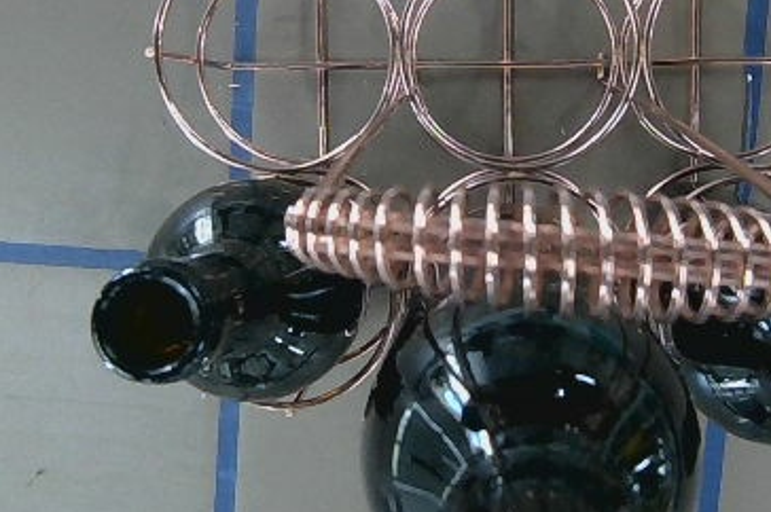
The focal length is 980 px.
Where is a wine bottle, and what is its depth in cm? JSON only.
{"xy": [221, 312], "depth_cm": 22.6}
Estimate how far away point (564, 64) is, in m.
0.456
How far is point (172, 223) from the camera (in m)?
0.319
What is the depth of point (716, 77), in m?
0.461
